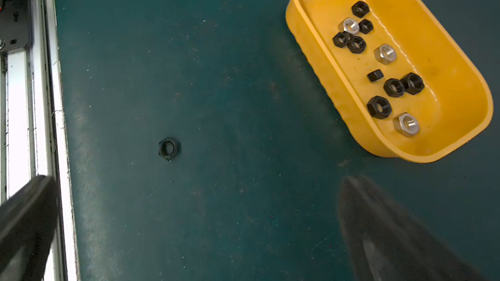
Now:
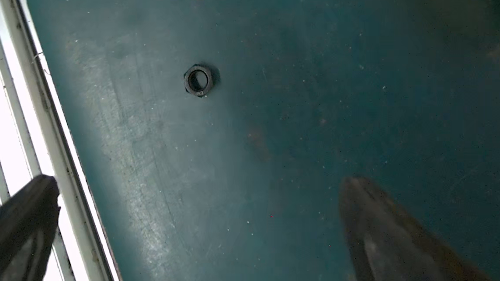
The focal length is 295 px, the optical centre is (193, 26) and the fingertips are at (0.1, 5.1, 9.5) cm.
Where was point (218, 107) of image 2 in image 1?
[177, 170]
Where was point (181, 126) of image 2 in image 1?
[149, 179]
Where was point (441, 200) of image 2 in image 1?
[306, 257]
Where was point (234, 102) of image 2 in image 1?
[187, 168]
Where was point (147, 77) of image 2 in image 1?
[133, 140]
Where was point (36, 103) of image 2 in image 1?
[47, 146]
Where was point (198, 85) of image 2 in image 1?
[166, 151]
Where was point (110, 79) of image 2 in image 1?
[107, 137]
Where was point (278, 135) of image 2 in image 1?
[212, 196]
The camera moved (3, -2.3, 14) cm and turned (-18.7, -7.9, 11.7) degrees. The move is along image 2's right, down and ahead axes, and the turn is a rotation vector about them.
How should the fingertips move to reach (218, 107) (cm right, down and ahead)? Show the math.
In image 1: (177, 170)
Lens distortion: small, but non-square pixels can throw off triangulation
Depth ≈ 22.3 cm
Right of the camera ≈ 1.9 cm
Down from the camera ≈ 5.7 cm
Offset = (right, down, depth) − fingertips = (1.9, 5.7, 22.3) − (0.1, 5.1, 9.5) = (1.8, 0.6, 12.8) cm
Is that point where the fingertips would close? no
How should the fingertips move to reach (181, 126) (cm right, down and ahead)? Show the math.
In image 1: (149, 179)
Lens distortion: small, but non-square pixels can throw off triangulation
Depth ≈ 22.4 cm
Right of the camera ≈ -0.9 cm
Down from the camera ≈ 7.1 cm
Offset = (right, down, depth) − fingertips = (-0.9, 7.1, 22.4) − (0.1, 5.1, 9.5) = (-1.0, 2.0, 12.9) cm
Is that point where the fingertips would close? no
